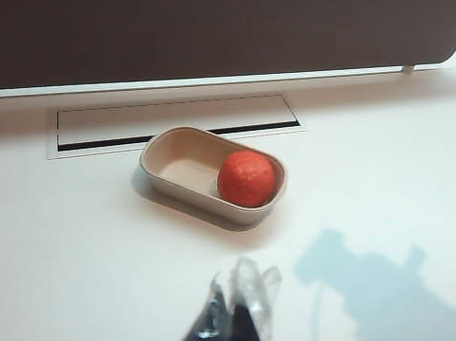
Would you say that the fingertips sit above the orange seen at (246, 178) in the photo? No.
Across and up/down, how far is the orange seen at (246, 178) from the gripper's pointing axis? Aligning the claw with the orange seen at (246, 178) in gripper coordinates takes 21 millimetres left and 217 millimetres down.
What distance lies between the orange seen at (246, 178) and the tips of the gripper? Distance from the claw tips to the orange seen at (246, 178) is estimated at 426 millimetres.
